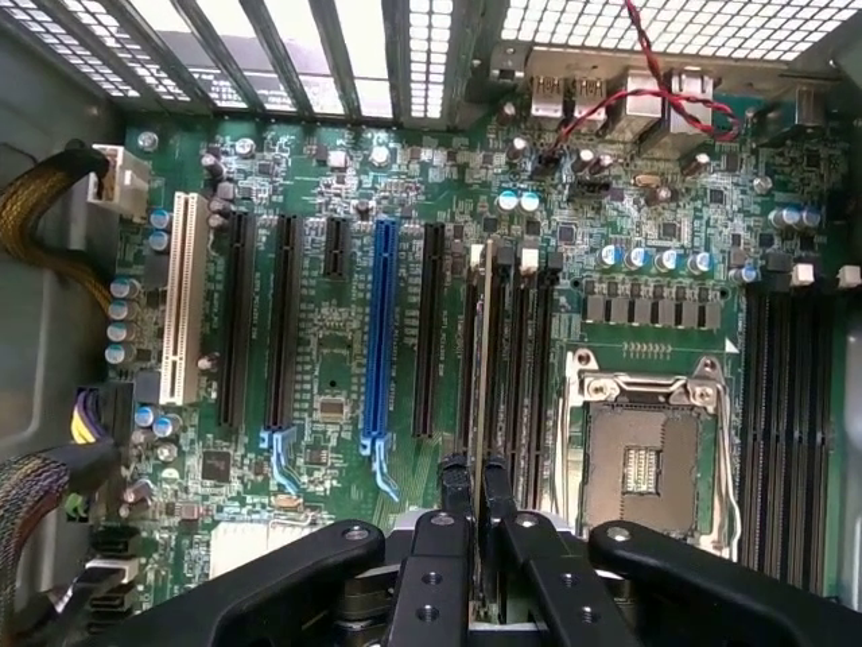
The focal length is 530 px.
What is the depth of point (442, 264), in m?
0.222
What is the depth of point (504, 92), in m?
0.229
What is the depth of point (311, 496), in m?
0.225
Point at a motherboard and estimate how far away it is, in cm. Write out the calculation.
Location: (352, 306)
Edges: (110, 365), (746, 337)
Size in pixels = sqrt((746 - 110)^2 + (365 - 337)^2) = 637 px
Physical size: about 27.5 cm
Depth = focal length * physical size / size in pixels = 530 * 27.5 / 637 = 22.9 cm
